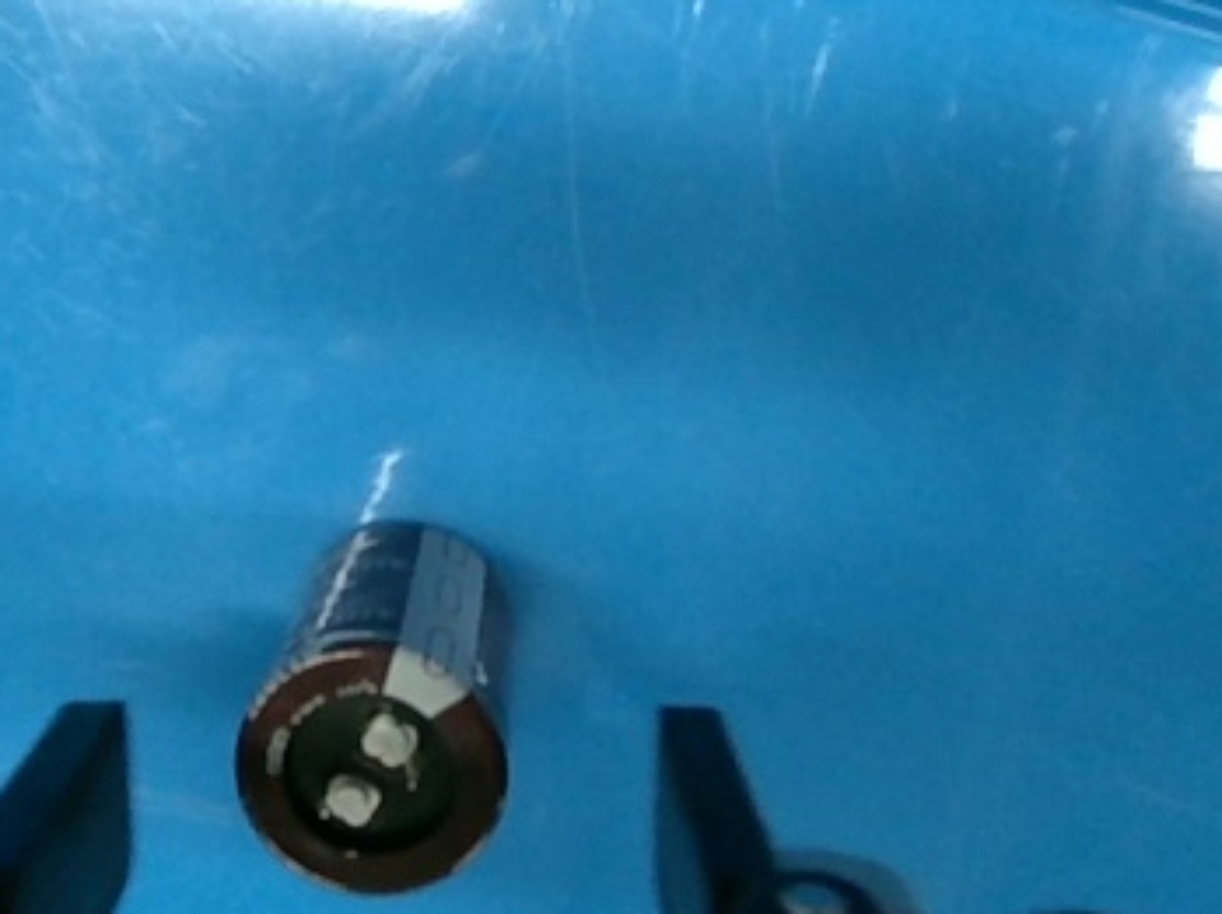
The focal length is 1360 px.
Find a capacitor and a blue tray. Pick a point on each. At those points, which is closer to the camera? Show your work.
Capacitor: pixel (372, 754), depth ≈ 14.9 cm
Blue tray: pixel (117, 26), depth ≈ 17.6 cm
Depths: 14.9 < 17.6
Closer: capacitor
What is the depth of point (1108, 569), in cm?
18.3
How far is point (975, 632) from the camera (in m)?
0.186
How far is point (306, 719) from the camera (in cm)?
15.0
